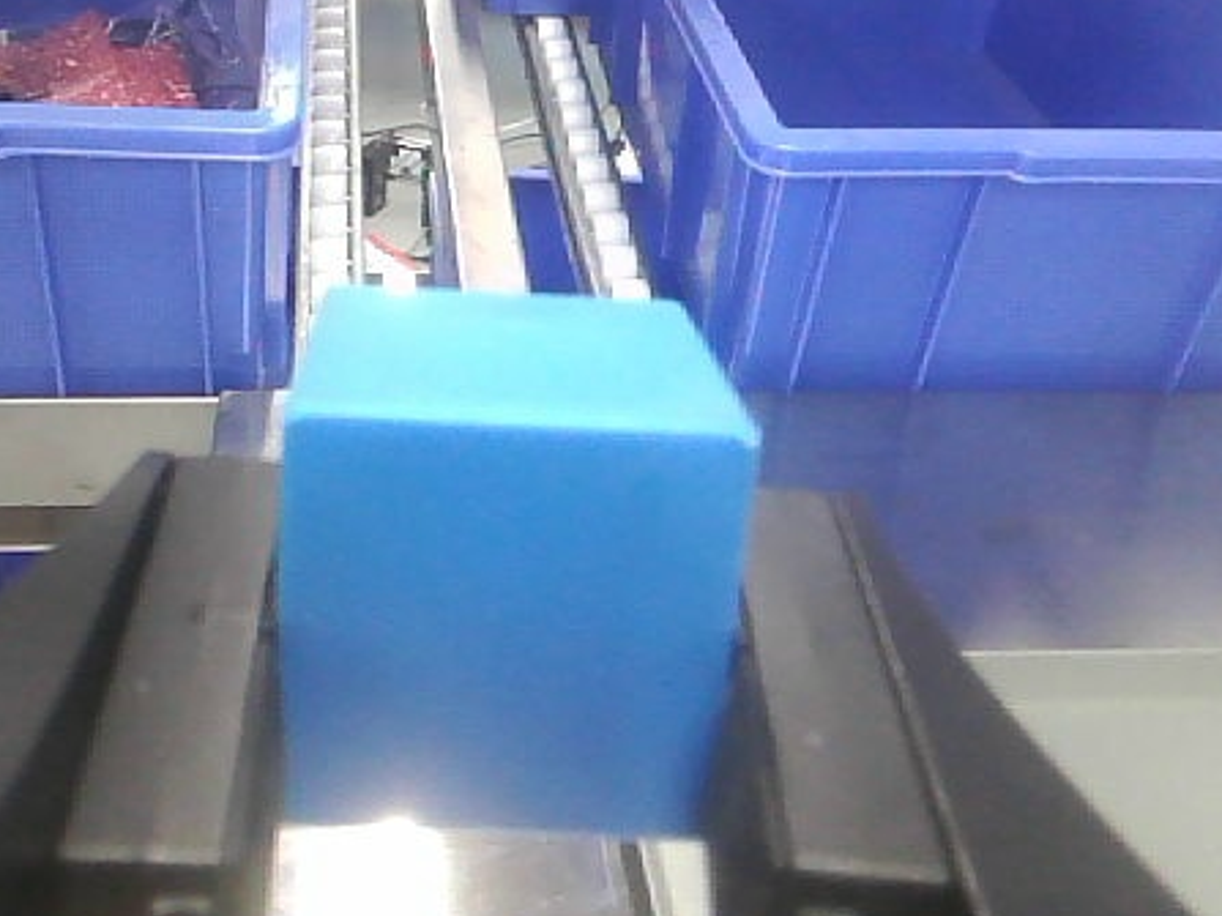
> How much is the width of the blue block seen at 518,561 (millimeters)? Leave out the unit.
33
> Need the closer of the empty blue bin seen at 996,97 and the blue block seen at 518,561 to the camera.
blue block
